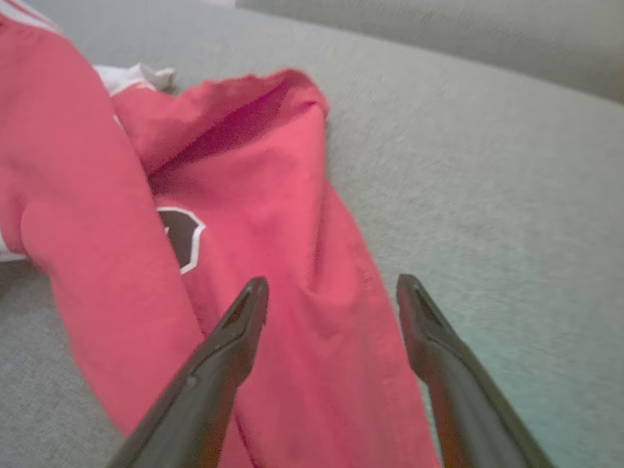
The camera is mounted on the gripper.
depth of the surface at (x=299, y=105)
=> 7.3 inches
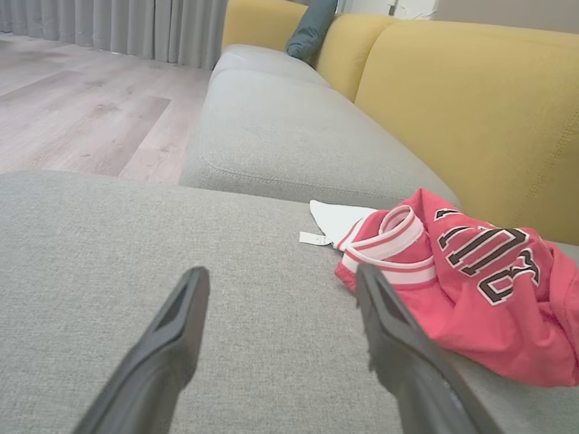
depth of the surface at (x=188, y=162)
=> 28.0 inches
